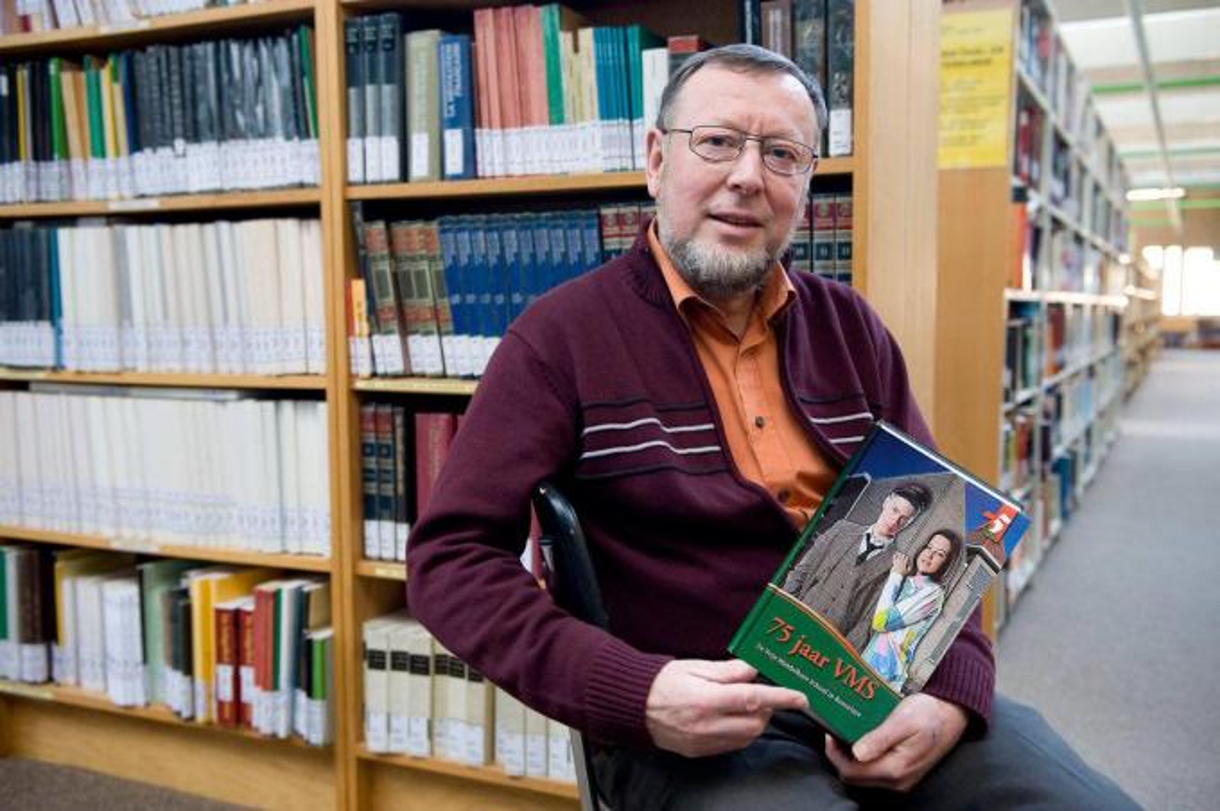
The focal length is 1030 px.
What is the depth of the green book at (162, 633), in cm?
229.7
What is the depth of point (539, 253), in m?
1.96
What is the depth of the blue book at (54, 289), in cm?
231.8
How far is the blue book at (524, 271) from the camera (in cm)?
196.8
